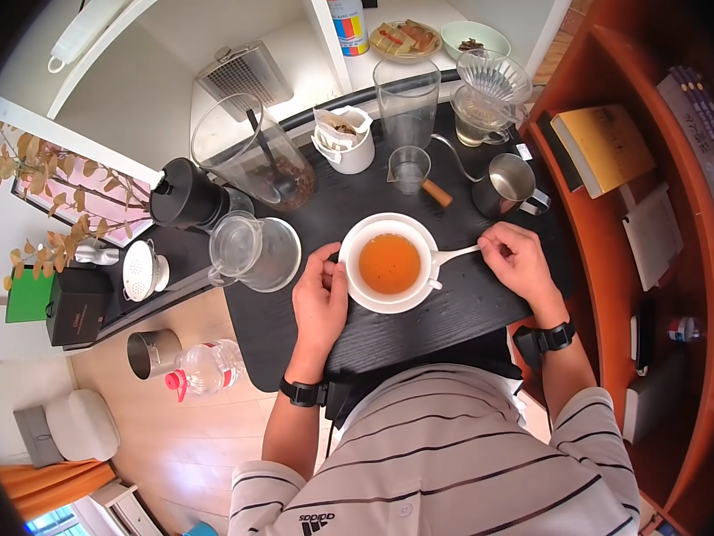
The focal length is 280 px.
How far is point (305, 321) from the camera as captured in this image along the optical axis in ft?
1.166

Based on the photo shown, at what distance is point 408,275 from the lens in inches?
14.61

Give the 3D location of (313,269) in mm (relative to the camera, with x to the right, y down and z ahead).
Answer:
(-58, 2, 359)

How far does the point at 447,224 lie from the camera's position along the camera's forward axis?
40.4 centimetres

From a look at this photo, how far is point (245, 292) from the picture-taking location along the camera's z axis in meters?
0.435

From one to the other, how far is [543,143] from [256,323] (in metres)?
0.680

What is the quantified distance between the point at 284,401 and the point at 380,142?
434 mm

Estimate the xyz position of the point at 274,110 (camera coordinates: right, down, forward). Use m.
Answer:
(-0.157, -0.299, 0.441)

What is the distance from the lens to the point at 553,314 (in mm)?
309

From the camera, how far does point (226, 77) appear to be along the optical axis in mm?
326

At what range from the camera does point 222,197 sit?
1.196ft

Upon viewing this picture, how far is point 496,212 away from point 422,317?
0.197m

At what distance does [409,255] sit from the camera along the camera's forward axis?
371 millimetres

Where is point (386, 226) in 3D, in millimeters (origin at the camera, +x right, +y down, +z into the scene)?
(36, -53, 342)

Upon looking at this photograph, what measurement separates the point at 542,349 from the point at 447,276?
190mm

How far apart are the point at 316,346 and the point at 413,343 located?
0.147 metres

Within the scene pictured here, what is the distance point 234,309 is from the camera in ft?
1.456

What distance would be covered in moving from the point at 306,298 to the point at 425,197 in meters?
0.251
